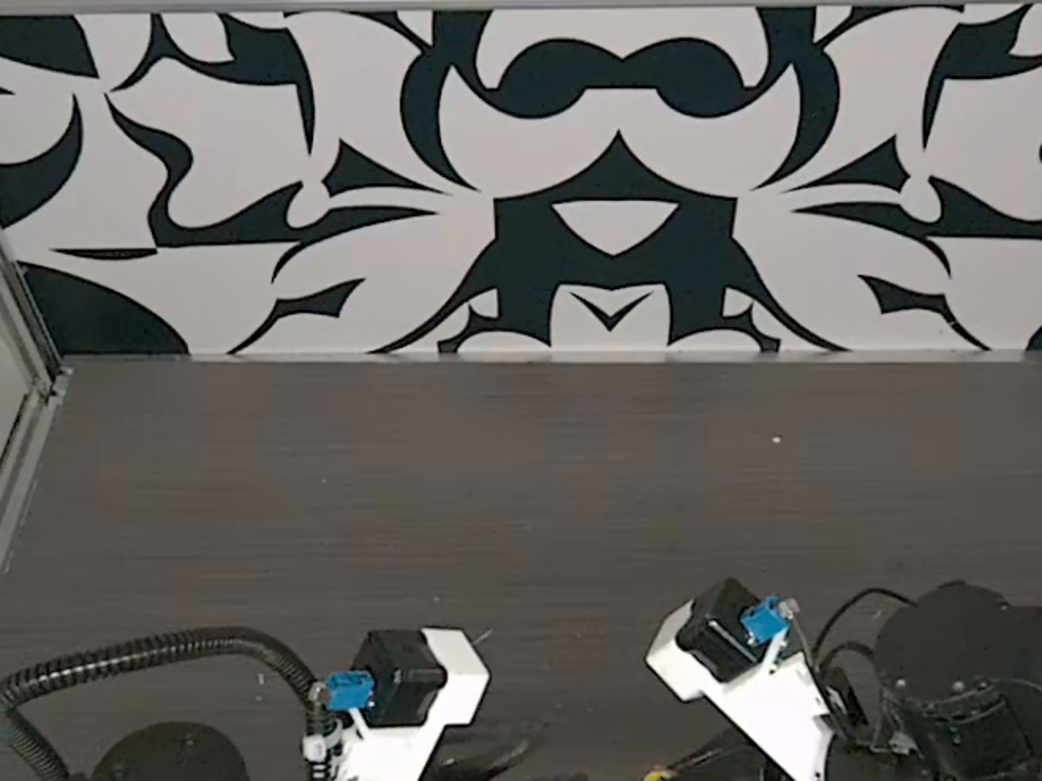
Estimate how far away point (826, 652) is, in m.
0.508
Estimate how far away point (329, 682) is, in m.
0.470
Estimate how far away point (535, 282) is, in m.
1.212
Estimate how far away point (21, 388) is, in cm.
127.2
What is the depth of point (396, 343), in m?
1.257
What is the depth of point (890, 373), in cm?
123.5
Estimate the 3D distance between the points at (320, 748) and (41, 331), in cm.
93.3
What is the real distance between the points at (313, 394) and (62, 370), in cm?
27.3
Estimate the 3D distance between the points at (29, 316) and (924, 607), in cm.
103.7
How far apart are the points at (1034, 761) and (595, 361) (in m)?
0.847
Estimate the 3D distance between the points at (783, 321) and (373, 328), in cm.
42.8
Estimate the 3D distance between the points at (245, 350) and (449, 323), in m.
0.221
